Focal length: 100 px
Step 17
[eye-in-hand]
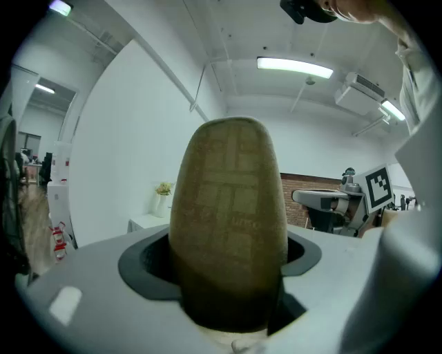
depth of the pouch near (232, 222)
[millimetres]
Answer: 62 millimetres
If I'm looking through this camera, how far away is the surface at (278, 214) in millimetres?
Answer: 60 millimetres
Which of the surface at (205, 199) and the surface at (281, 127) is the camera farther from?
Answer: The surface at (281, 127)
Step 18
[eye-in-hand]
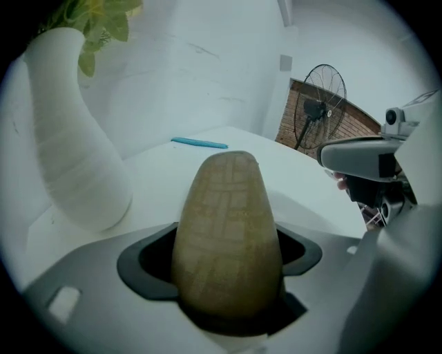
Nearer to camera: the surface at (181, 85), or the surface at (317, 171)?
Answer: The surface at (181, 85)
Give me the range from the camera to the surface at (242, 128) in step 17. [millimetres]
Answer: 80 millimetres
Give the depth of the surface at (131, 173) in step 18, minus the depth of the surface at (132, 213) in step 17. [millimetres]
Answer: -482 millimetres
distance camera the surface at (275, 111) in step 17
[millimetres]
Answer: 2278 millimetres
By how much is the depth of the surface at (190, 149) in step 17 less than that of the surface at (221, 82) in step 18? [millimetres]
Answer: 238 millimetres
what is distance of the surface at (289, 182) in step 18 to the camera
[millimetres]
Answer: 196 millimetres
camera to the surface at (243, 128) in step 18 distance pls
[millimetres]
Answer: 686 millimetres
